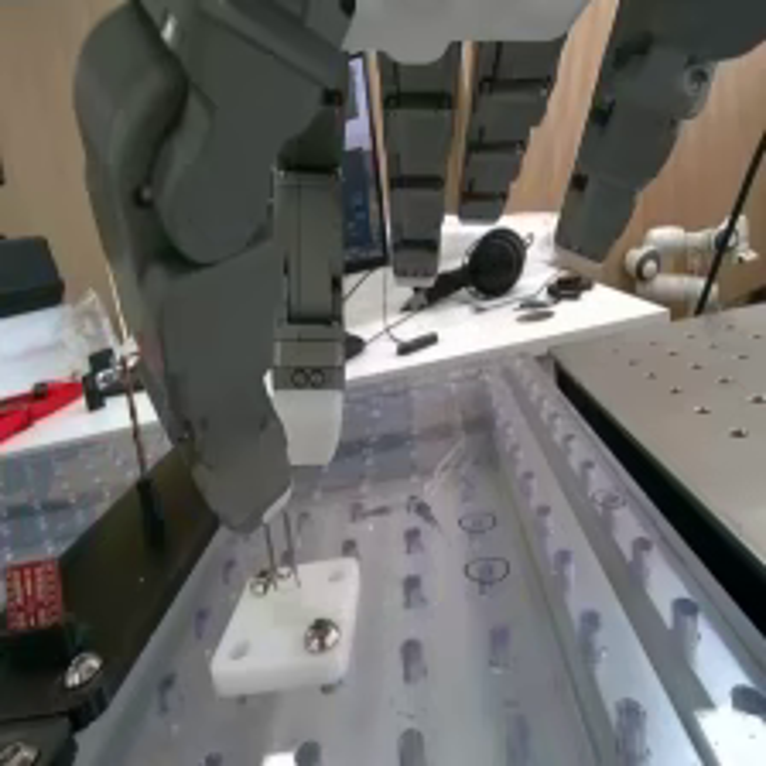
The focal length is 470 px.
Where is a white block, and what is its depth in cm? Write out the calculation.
Pixel: (261, 648)
Opposite edges: (224, 635), (353, 619)
Span in pixels = √((353 - 224)² + (635 - 619)²) = 130 px
Actual span ≈ 3.9 cm
Depth = focal length · actual span / span in pixels = 470 · 3.9 / 130 = 14.1 cm
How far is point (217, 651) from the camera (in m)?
0.135
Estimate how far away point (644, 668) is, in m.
0.113
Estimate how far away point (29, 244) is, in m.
1.184
